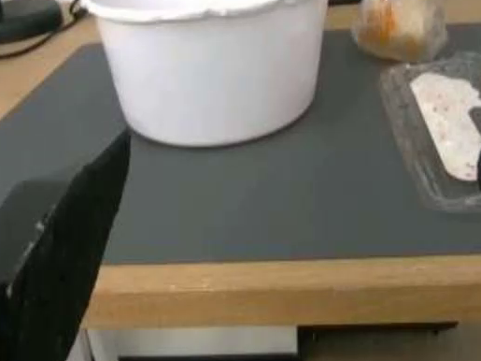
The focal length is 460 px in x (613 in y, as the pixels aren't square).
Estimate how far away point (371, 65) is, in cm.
49.8
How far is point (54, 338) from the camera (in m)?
0.089
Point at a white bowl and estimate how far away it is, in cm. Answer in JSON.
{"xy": [213, 39], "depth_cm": 32.9}
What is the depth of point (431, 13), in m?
0.484
